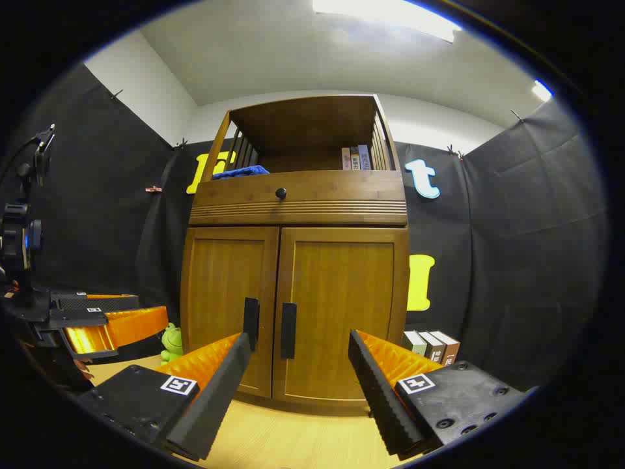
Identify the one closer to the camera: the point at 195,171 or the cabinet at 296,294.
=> The cabinet at 296,294.
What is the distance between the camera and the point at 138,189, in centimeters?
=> 82.5 centimeters.
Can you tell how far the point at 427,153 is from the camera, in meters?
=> 1.045 meters.
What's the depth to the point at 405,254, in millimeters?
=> 406 millimeters.
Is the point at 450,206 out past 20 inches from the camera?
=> Yes.
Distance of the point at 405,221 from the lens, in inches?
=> 16.6 inches.
